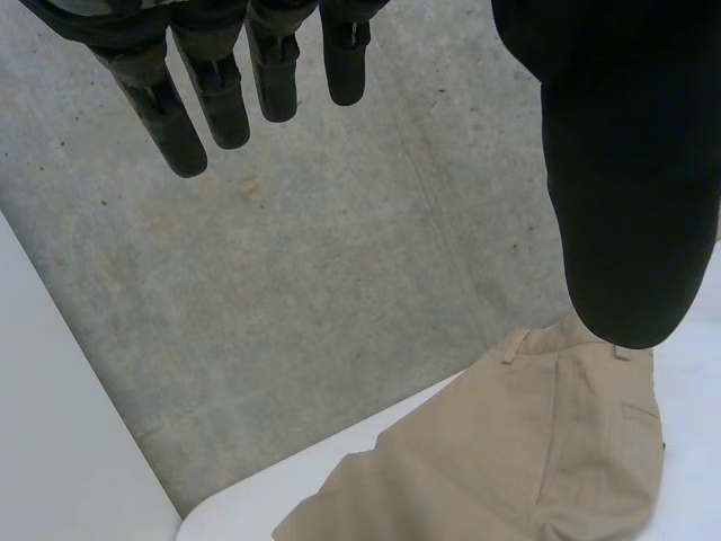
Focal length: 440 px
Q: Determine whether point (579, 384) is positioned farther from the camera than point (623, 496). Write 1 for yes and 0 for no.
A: 1
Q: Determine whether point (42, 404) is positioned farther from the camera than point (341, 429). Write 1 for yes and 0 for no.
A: 0
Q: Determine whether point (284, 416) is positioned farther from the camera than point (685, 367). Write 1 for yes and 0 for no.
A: 1
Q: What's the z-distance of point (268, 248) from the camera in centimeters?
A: 66.2
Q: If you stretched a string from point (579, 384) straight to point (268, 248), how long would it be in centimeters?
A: 44.7
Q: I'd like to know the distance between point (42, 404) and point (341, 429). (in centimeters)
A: 41.0
